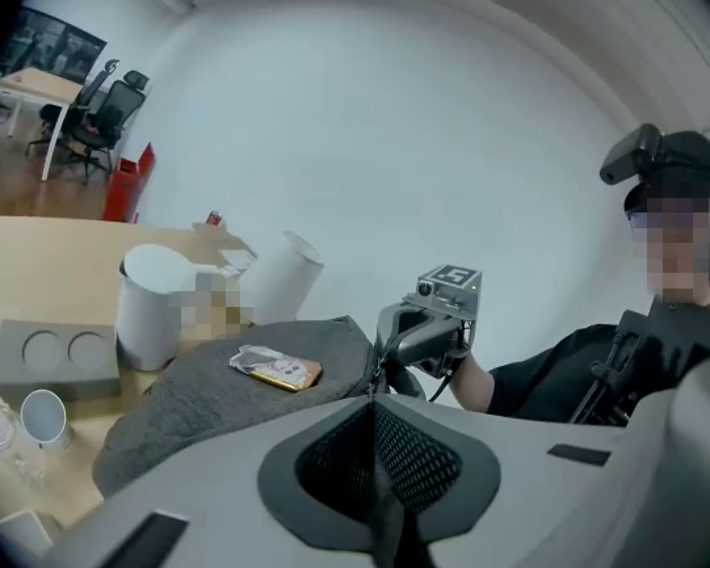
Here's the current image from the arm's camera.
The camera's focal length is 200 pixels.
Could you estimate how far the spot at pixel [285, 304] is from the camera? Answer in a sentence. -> It's about 39 cm away.
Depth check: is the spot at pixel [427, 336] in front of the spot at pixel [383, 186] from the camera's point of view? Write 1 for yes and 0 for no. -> 1
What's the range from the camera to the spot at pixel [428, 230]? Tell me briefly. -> 64 cm, roughly.
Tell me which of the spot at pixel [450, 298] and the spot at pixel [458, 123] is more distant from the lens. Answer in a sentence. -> The spot at pixel [458, 123] is further.
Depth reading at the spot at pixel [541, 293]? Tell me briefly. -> Roughly 57 cm from the viewpoint.
